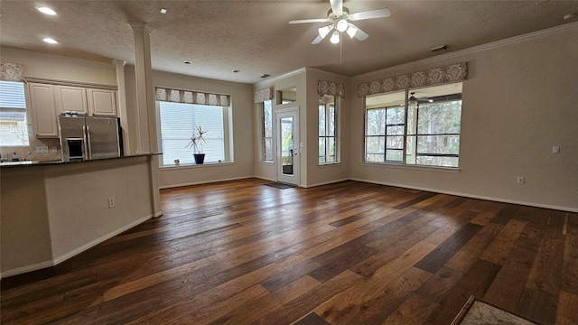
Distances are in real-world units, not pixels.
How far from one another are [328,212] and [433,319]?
2429mm

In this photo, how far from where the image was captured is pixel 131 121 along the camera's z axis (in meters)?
5.68

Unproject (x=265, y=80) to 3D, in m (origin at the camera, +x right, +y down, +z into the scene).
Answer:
(-0.69, -2.37, 7.06)

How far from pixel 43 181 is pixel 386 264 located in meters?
3.44

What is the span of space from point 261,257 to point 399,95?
17.6 ft

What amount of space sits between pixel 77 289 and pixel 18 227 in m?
0.91

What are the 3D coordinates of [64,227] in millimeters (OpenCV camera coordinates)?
(-2352, 686, 2551)

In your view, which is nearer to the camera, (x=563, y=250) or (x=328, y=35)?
(x=563, y=250)

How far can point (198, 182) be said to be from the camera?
22.4 ft

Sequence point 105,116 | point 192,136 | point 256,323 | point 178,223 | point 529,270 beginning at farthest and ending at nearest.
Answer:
point 192,136 → point 105,116 → point 178,223 → point 529,270 → point 256,323

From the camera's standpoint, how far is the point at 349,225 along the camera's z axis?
135 inches

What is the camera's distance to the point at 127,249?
2.77 m

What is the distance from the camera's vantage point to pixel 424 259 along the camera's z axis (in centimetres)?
247

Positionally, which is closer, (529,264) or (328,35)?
(529,264)

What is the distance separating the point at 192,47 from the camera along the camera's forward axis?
14.6 ft

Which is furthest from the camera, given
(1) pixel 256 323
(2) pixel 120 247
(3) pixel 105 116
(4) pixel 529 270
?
(3) pixel 105 116

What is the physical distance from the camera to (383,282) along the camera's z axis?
2092mm

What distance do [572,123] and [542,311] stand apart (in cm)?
376

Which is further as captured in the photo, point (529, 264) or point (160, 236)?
point (160, 236)

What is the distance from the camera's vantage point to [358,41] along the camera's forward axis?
14.2ft

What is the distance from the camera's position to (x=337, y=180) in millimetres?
6883

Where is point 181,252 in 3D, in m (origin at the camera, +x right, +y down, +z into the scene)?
(-1.18, 0.99, 2.68)

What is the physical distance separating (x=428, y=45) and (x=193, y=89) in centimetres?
556
